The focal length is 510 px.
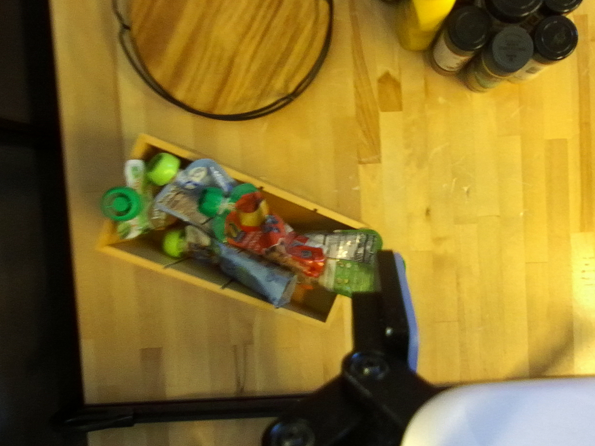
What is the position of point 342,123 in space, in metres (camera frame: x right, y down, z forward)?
(0.056, -0.121, 0.614)

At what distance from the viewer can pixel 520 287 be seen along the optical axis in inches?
23.92

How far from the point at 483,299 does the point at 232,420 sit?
349 mm

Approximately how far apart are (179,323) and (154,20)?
361mm

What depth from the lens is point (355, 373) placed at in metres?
0.10

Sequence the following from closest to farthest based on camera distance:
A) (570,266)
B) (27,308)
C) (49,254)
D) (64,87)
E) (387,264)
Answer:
(387,264) < (570,266) < (64,87) < (27,308) < (49,254)

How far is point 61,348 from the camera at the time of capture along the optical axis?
0.86m

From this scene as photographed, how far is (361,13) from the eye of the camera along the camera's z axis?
1.981 feet

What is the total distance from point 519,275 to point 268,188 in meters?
0.33

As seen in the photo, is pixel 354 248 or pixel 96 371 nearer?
pixel 354 248

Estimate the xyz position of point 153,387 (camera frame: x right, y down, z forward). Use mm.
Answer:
(-179, 206, 657)

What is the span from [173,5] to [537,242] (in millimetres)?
513

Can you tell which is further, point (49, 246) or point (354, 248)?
point (49, 246)

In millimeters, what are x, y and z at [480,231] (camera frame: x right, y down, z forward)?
(224, 11, 608)

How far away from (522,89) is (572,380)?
1.949ft

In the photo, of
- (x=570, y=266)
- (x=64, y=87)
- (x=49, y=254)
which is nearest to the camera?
(x=570, y=266)

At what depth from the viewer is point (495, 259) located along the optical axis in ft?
2.00

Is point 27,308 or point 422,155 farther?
point 27,308

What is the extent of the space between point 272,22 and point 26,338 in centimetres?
57.9

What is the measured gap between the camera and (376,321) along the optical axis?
120mm

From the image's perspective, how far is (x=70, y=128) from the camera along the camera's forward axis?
64.3 cm

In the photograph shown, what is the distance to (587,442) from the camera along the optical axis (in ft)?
0.22

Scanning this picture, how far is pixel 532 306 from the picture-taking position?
60.8 cm
